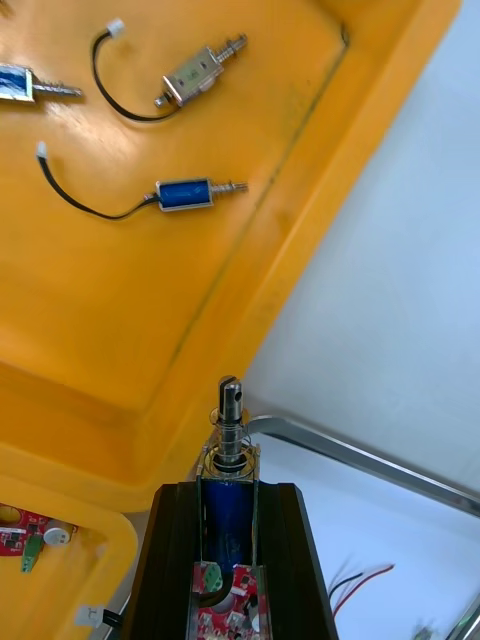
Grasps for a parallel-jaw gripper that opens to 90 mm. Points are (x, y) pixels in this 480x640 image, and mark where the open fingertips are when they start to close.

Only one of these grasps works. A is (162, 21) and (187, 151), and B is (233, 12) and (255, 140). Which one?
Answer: A

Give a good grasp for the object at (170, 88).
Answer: [[181, 41], [222, 106]]

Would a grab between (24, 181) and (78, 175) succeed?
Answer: Yes

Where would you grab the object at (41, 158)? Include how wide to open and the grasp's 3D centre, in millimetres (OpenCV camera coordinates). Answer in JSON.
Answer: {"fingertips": [[24, 169], [74, 167]], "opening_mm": 26, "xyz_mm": [-97, -76, 208]}

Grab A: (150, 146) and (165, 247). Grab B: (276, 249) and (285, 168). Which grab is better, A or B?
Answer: A

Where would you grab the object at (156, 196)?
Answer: [[186, 162], [191, 226]]

